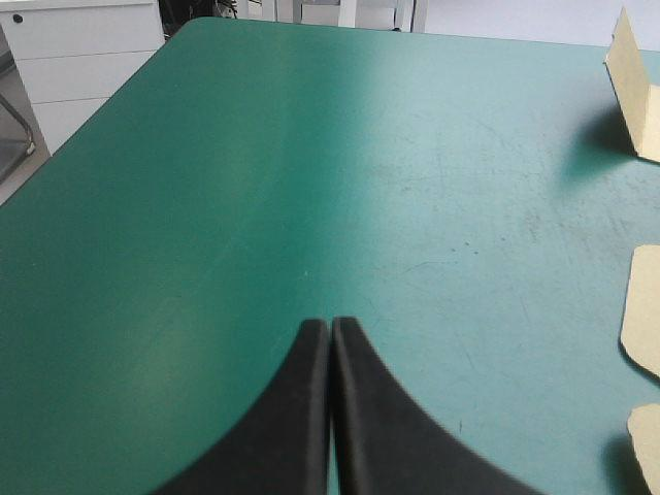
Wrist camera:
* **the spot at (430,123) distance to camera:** 19.8 in.
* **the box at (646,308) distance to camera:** 13.0 in.
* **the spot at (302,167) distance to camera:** 17.3 in.
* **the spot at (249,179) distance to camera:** 16.7 in.
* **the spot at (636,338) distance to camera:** 12.3 in.
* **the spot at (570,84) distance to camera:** 22.8 in.
